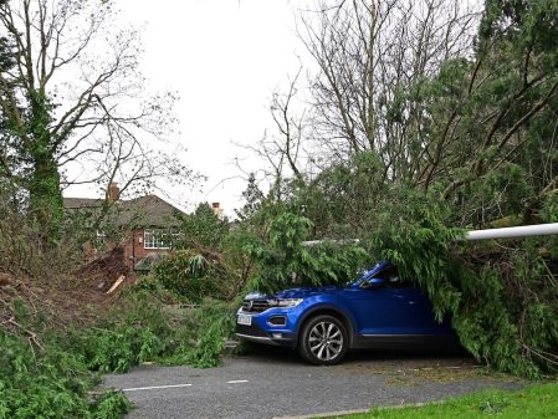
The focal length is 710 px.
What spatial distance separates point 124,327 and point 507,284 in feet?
19.1

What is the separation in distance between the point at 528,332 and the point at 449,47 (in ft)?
52.6

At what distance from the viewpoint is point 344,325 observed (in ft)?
35.0

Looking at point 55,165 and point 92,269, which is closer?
point 92,269

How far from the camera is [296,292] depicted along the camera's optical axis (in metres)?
10.7

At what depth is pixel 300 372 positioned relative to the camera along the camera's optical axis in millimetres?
9890

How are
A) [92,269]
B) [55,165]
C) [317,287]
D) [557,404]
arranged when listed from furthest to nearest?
[55,165], [92,269], [317,287], [557,404]

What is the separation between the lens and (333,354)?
10530 millimetres

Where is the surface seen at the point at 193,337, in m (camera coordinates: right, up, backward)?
(-1.46, -2.18, -12.02)

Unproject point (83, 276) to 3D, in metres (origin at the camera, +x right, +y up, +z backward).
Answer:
(-3.63, -1.25, -13.14)

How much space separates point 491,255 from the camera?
10302 millimetres

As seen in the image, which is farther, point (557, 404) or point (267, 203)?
point (267, 203)

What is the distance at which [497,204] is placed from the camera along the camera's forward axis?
1045 centimetres

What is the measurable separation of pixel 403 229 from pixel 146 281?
281 inches

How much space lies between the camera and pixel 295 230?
1036 centimetres

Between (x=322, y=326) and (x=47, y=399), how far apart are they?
16.9 ft

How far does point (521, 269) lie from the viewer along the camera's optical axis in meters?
9.58

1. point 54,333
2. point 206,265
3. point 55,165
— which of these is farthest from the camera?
point 55,165

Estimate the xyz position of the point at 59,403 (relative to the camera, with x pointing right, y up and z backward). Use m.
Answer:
(-1.87, -1.65, -6.02)

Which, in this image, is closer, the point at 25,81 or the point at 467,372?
the point at 467,372

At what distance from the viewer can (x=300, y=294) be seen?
10664mm

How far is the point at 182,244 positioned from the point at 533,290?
12817mm

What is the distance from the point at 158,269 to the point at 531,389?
536 inches
